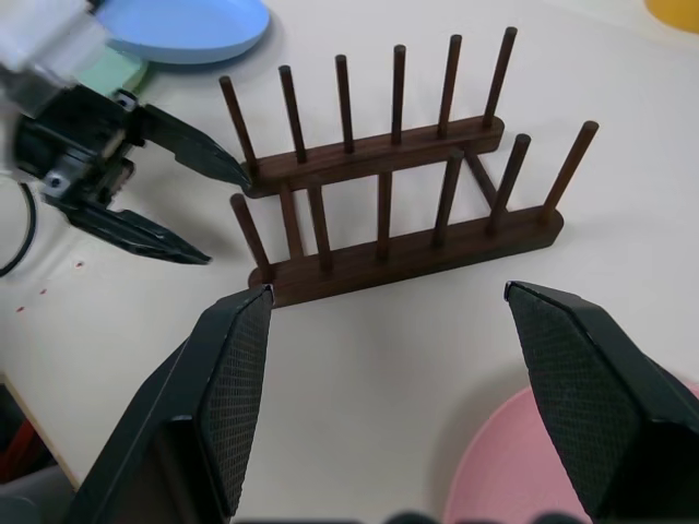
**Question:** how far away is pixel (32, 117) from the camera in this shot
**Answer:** 19.9 cm

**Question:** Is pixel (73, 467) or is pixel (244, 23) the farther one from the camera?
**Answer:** Pixel (244, 23)

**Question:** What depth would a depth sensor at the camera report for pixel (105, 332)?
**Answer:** 27.8 cm

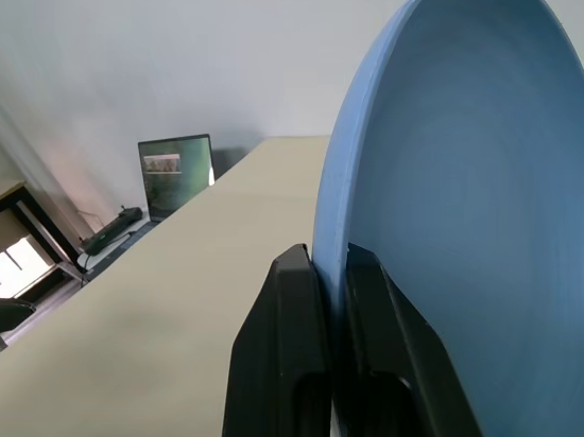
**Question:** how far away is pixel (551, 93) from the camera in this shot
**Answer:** 17.1 cm

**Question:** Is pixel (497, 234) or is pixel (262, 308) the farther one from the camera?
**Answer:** Pixel (497, 234)

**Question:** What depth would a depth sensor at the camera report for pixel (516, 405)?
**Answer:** 16.4 cm

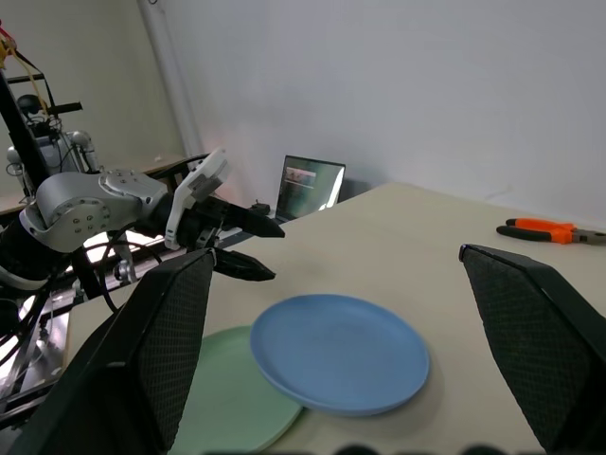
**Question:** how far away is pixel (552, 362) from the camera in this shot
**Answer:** 6.7 cm

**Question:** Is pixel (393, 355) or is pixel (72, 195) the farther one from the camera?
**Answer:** Pixel (393, 355)

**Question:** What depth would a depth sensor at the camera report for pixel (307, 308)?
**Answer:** 47.4 cm

